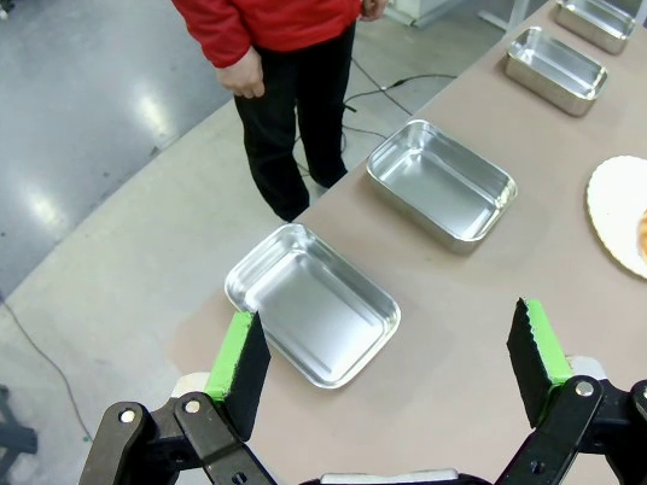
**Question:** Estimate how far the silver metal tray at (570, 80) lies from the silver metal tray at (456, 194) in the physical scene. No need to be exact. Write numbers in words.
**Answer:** thirty-seven centimetres

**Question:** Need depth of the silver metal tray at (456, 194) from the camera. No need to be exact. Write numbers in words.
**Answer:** sixty-one centimetres

